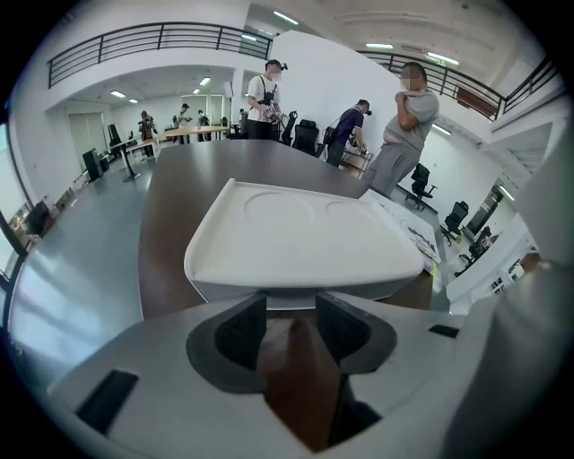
**Question:** Locate any box and estimate the distance from the camera (cm). Return JSON.
**Answer:** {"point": [305, 233], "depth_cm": 14}

